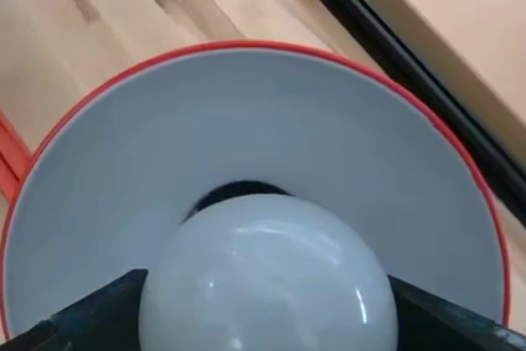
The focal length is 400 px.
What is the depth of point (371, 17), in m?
0.329
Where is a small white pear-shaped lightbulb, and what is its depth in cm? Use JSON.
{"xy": [269, 308], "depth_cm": 7.9}
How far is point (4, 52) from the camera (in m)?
0.238
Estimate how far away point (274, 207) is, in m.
0.089
